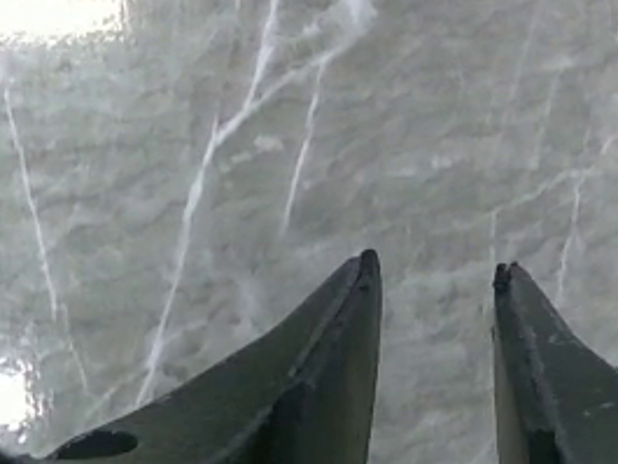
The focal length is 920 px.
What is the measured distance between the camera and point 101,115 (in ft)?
0.972

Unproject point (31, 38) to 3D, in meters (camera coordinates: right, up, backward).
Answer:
(-0.083, 0.059, -0.290)

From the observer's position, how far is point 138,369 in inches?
12.08

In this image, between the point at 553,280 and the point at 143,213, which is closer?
the point at 143,213

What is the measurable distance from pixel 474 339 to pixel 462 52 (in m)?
0.102

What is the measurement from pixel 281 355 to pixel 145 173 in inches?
8.02

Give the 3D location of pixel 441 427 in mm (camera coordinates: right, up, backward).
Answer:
(48, -70, -327)

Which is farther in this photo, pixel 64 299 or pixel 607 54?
pixel 607 54

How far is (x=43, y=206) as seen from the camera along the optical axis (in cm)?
29.6

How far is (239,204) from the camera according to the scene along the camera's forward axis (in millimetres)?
306

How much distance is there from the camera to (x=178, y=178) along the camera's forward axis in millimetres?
302

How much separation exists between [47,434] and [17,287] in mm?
47

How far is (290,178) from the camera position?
0.308 m

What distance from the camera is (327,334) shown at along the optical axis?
4.36 inches

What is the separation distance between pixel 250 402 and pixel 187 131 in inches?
8.58

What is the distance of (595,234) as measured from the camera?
1.083 feet

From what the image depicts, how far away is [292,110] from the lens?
12.05 inches

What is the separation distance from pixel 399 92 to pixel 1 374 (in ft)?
0.502

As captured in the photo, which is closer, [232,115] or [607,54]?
[232,115]

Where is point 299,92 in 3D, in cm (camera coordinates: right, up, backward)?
(-0.3, 4.7, -30.6)
